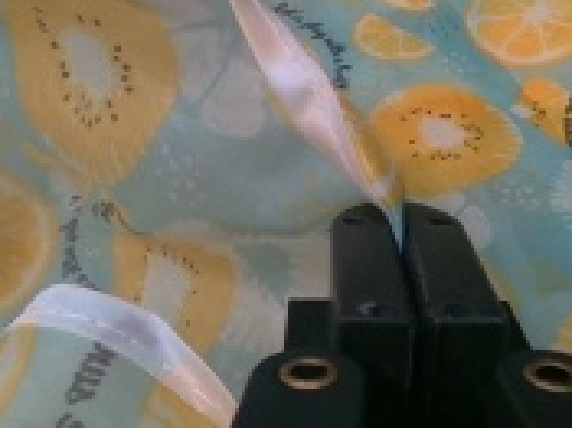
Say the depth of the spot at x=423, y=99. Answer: Close to 22.1 cm.
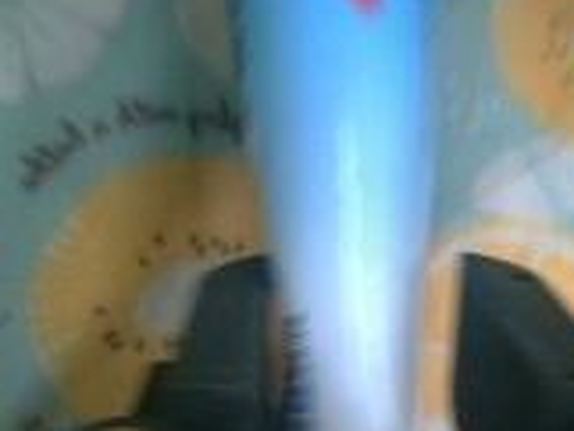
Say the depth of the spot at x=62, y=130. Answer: Close to 12.7 cm.
